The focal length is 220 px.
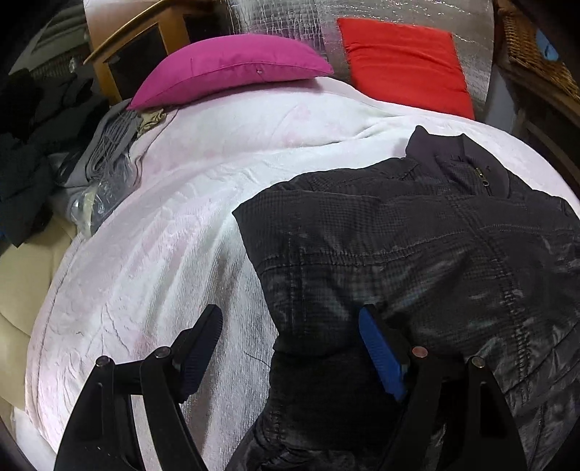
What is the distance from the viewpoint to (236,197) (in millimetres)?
253

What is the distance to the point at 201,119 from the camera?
1.135ft

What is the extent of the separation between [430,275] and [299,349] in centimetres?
8.9

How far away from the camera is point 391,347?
75 mm

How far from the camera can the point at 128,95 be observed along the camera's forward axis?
49.9 centimetres

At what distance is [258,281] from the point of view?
0.178 meters

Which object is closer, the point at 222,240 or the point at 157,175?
the point at 222,240

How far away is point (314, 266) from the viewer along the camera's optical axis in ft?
0.420

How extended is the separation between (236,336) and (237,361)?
0.061 ft

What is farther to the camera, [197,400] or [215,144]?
[215,144]

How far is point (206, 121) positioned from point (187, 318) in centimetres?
35.5

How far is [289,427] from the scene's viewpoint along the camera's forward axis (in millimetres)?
82

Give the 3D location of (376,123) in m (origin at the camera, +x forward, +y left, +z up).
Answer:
(0.337, -0.158, 0.229)

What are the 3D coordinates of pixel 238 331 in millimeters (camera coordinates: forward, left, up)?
(154, 38, -61)

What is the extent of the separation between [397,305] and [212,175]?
0.297 meters

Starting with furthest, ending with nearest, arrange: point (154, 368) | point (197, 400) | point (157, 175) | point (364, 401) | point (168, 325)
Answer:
point (157, 175) → point (168, 325) → point (197, 400) → point (364, 401) → point (154, 368)

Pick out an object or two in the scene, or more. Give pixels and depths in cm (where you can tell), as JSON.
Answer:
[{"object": "wicker basket", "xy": [533, 48]}, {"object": "red cushion", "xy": [402, 61]}, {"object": "white bedspread", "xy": [163, 253], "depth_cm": 21.3}, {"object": "dark checked jacket", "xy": [416, 253], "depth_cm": 12.2}, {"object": "magenta pillow", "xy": [228, 69], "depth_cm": 27.3}, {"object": "silver padded panel", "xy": [290, 21]}]

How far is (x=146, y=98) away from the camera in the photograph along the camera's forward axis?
0.296m
